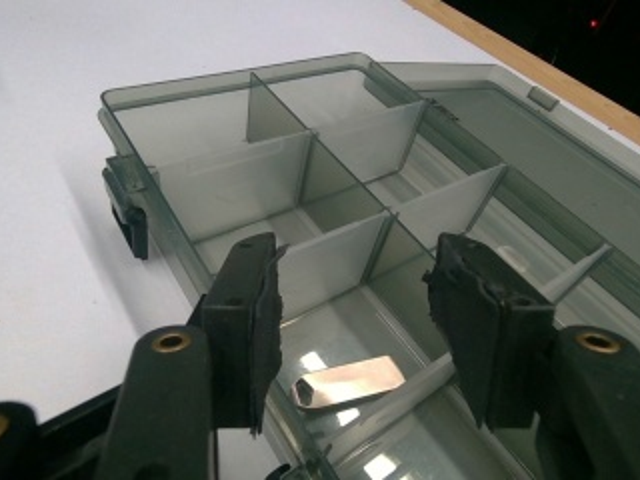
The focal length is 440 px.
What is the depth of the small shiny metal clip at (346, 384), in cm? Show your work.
Physical size ~ 1.1 cm
Opposite edges: (342, 367), (351, 400)
Size in pixels = sqrt((351 - 342)**2 + (400 - 367)**2) = 34 px
Distance from the camera = focal length * physical size / size in pixels = 440 * 1.1 / 34 = 14.2 cm
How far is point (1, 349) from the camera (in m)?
0.136
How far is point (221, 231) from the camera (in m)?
0.179
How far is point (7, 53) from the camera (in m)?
0.244
